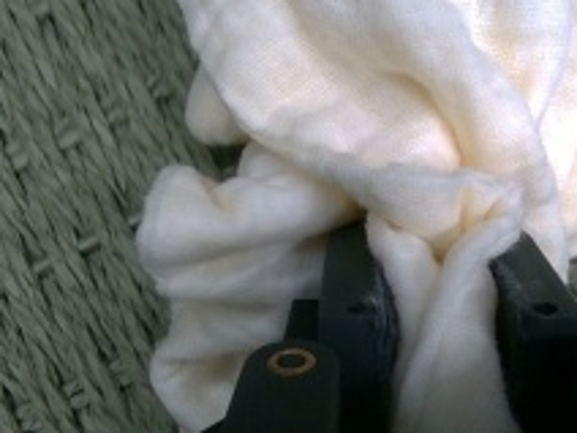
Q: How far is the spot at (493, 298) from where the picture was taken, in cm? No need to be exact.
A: I'd estimate 8 cm.
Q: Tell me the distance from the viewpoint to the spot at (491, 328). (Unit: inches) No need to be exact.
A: The camera is 3 in from the spot at (491, 328).
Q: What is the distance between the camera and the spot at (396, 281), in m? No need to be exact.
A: Roughly 0.08 m from the viewpoint.
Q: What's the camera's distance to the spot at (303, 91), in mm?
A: I'd estimate 88 mm.
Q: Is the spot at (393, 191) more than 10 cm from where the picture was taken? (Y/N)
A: N
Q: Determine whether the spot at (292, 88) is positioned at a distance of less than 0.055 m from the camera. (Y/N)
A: N
